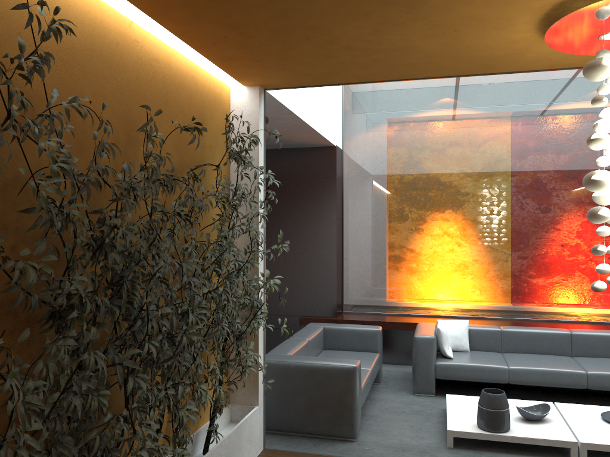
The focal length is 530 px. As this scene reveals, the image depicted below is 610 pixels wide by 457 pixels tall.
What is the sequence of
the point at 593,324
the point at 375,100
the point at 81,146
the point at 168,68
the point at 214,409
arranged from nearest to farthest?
the point at 81,146 → the point at 168,68 → the point at 214,409 → the point at 593,324 → the point at 375,100

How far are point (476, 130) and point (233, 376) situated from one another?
4977 millimetres

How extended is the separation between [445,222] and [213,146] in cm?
439

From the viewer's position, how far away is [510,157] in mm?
7241

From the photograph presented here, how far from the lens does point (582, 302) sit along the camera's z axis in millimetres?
7012

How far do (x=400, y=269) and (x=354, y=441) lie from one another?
3.44m

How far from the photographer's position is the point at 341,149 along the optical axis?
7.80 m

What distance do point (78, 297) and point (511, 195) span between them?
21.2ft

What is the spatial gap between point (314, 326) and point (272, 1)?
4.36 metres

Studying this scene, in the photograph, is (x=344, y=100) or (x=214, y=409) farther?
(x=344, y=100)

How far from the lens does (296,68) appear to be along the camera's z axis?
384cm

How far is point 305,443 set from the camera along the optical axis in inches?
178

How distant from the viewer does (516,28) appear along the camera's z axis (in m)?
3.08

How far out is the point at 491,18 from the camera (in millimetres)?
2921

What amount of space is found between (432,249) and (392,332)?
4.31 feet

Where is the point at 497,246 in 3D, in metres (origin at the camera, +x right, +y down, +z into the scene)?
(2.65, 0.24, 7.28)

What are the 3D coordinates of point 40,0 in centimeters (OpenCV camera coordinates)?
(-96, -83, 192)

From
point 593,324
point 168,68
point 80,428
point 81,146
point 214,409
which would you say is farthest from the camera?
point 593,324

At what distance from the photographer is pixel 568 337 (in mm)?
6056

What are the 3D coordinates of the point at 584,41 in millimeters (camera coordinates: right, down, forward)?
(1634, -1093, 3092)

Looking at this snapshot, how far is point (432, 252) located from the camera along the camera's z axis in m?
7.50

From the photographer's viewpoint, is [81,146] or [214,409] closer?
[81,146]
